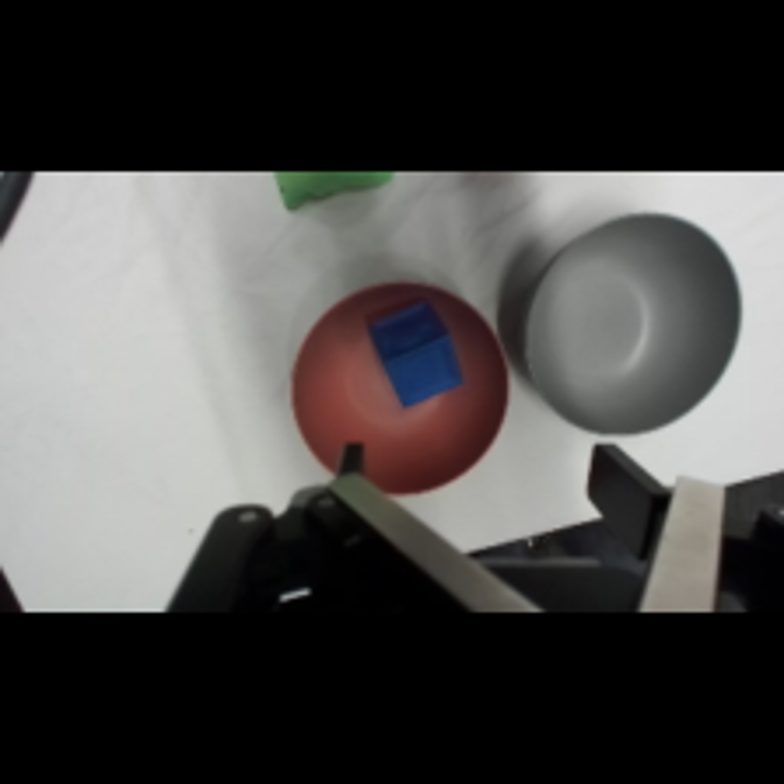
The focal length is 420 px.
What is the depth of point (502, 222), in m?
0.365
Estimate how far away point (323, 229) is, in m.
0.359
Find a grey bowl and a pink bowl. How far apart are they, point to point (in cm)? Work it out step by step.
Grey bowl: pixel (635, 323), depth ≈ 38.7 cm
Pink bowl: pixel (344, 393), depth ≈ 38.5 cm
Difference across the image ≈ 27.3 cm
Depth difference = 38.7 - 38.5 = 0.2 cm
Straight-line distance = √(difference across the image² + depth difference²) = √(27.3² + 0.2²) = 27.3 cm
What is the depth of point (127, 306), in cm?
36.5
